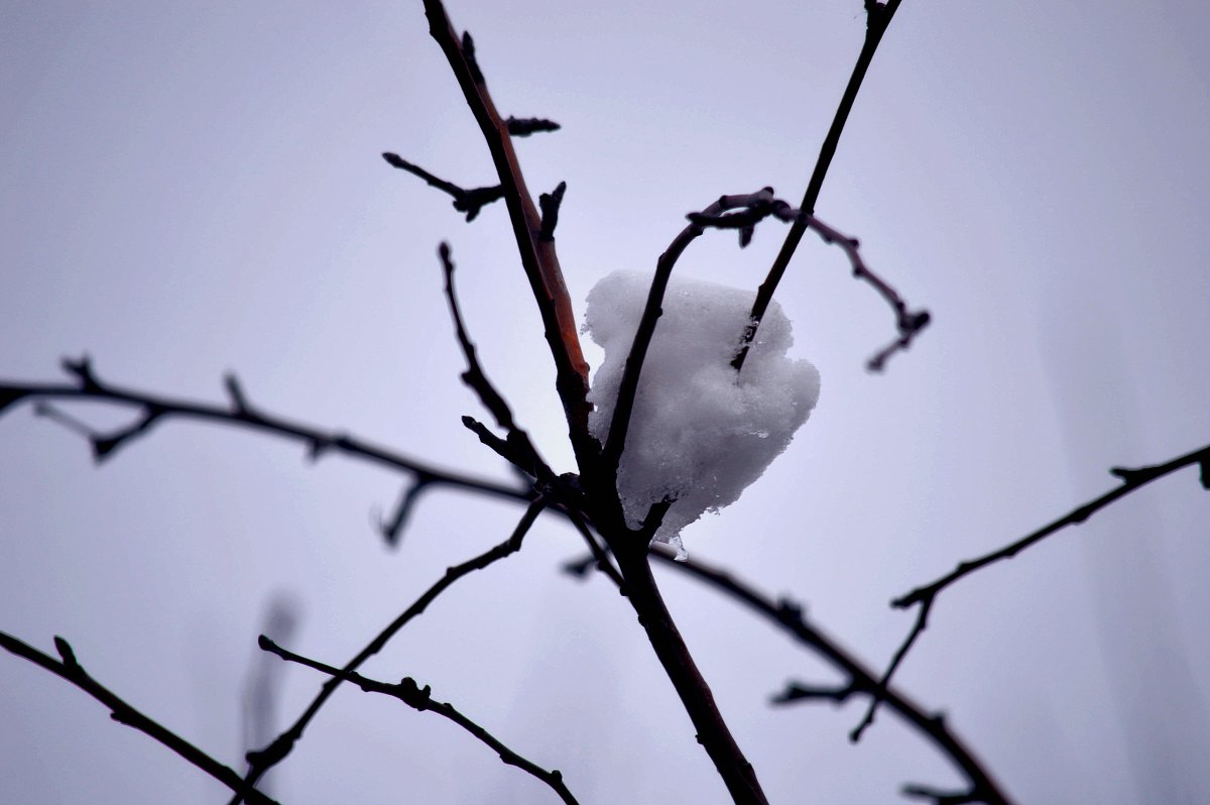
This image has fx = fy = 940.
distance the small thorn on branch seen at 449,188 to the thin twig seen at 488,392: 11 cm.
longest side of the small thorn on branch seen at 449,188: 4 cm.
the thin twig seen at 488,392 length: 7 cm.
the snow clump seen at 696,394 width: 7 cm.
